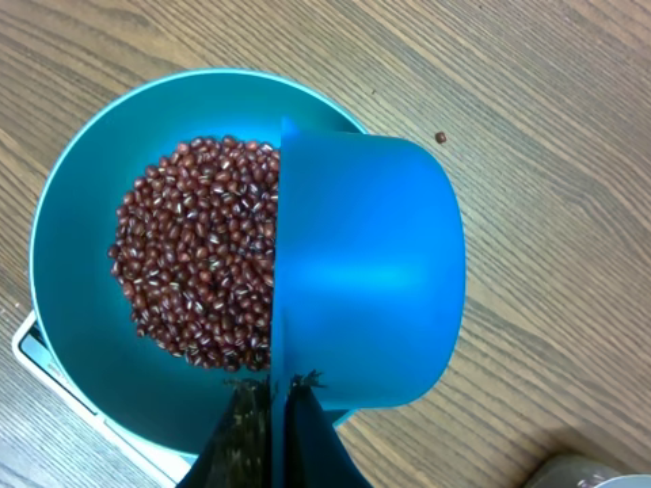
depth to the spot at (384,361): 0.110 meters.
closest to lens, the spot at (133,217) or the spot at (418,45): The spot at (133,217).
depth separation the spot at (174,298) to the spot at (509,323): 0.077 meters.
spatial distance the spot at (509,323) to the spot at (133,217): 0.240 meters.
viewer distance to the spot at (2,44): 0.271 meters.
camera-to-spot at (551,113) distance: 0.295 meters.
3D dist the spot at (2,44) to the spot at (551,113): 0.364 meters.
